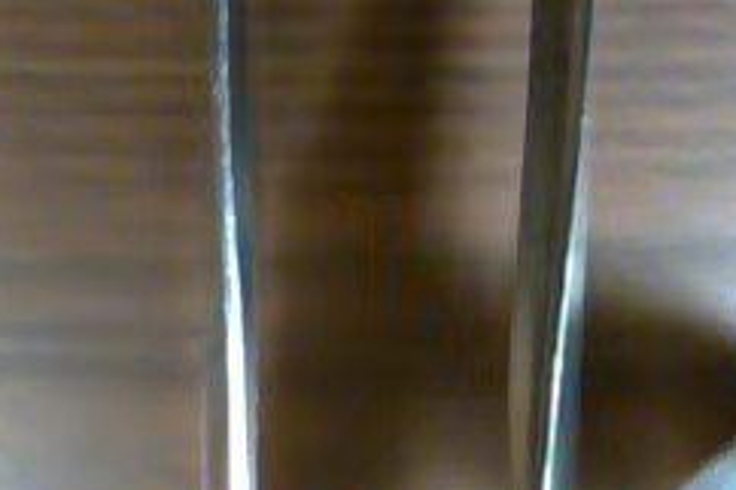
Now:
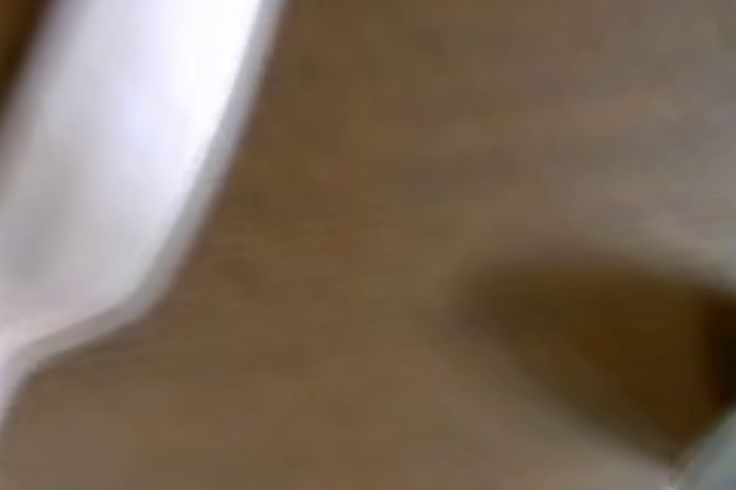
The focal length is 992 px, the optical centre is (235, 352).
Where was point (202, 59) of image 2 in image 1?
out of view
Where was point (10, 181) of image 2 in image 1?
out of view
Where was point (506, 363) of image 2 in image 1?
out of view
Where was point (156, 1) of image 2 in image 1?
out of view
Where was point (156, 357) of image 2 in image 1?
out of view
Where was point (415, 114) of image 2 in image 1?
out of view
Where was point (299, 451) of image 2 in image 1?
out of view
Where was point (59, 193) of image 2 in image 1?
out of view
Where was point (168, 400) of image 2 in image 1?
out of view
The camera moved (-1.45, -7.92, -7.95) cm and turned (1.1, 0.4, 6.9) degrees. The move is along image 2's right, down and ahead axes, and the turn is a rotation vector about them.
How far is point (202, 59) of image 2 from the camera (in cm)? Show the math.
Same point in image 1: out of view, so can't triangulate
Estimated depth ~ 11.6 cm
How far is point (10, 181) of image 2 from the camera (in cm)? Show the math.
Same point in image 1: out of view, so can't triangulate
Estimated depth ~ 12.2 cm
